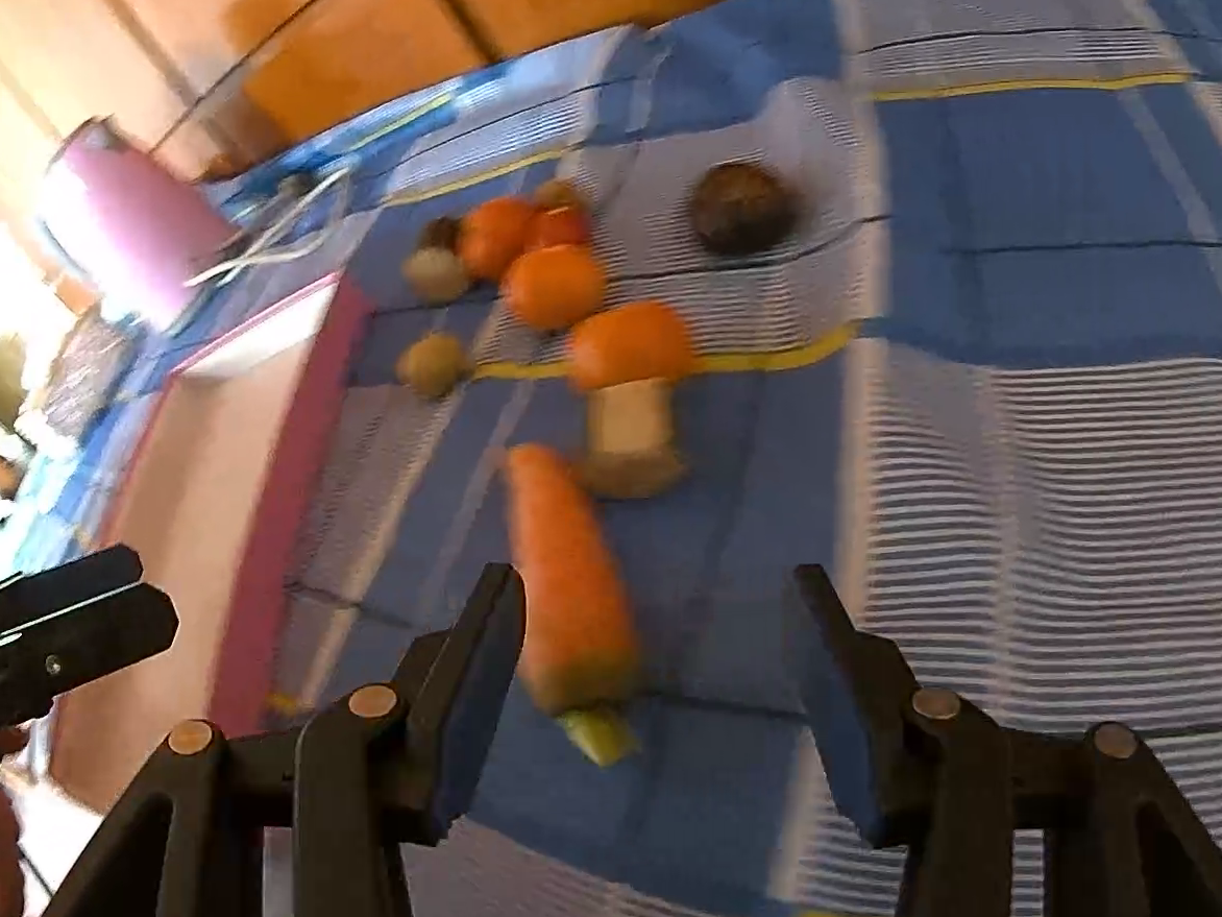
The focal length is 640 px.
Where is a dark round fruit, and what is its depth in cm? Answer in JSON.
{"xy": [743, 208], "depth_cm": 22.5}
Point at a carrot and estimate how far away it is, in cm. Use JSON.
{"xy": [581, 655], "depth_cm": 14.2}
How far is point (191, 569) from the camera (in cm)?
25.7
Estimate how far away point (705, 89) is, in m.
0.309
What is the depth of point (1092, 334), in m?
0.160
